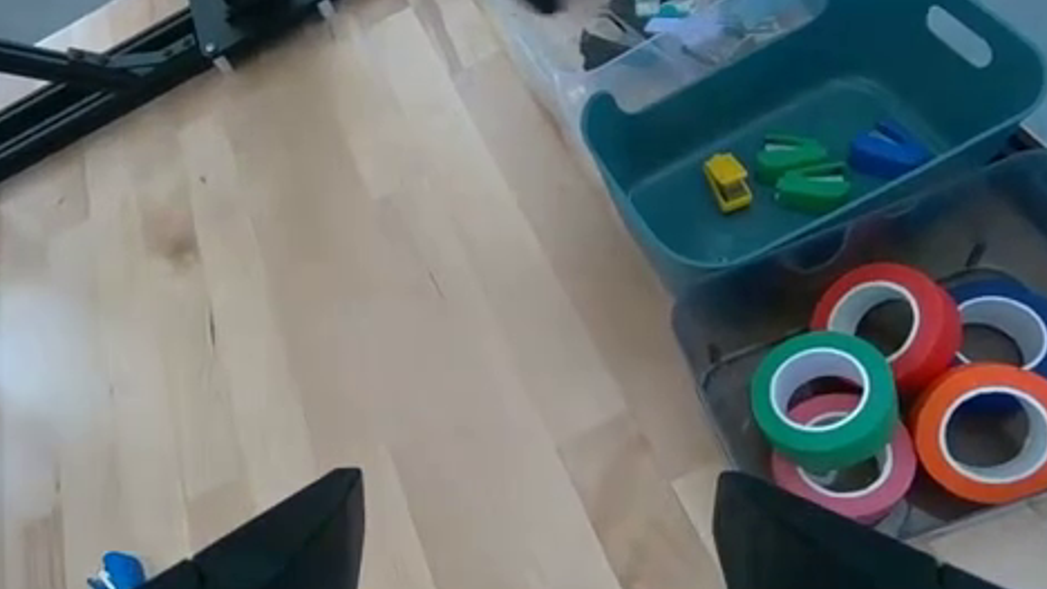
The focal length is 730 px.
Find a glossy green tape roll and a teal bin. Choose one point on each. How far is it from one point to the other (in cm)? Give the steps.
Glossy green tape roll: at (831, 446), depth: about 32.1 cm
Teal bin: at (907, 54), depth: about 42.0 cm
Difference across the image: about 23.8 cm
Depth difference = 42.0 - 32.1 = 9.9 cm
Total distance = sqrt(difference across the image^2 + depth difference^2) = sqrt(23.8^2 + 9.9^2) = 25.8 cm
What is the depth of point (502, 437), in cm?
43.1
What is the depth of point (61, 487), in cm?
51.3
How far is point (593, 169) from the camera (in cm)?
49.6
